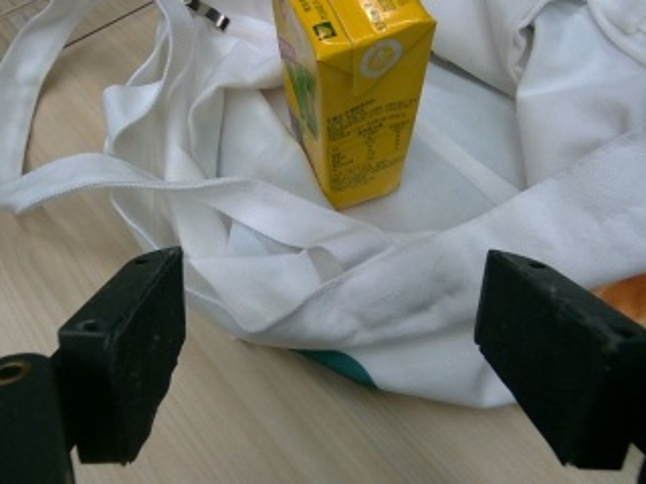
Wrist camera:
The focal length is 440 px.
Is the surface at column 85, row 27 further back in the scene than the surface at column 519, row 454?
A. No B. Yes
B. Yes
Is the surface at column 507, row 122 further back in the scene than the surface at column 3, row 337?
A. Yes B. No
A. Yes
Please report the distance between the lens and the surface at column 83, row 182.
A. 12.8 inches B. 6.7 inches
B. 6.7 inches
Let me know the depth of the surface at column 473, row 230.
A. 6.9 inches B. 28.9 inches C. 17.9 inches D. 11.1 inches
A. 6.9 inches
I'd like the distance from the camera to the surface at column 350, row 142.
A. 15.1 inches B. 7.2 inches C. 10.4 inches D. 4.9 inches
B. 7.2 inches
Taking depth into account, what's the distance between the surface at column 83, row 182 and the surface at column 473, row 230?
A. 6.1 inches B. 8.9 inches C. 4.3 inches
A. 6.1 inches
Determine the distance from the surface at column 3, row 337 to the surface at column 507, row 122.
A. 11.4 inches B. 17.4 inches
A. 11.4 inches
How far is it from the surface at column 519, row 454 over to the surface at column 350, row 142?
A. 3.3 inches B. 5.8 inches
B. 5.8 inches
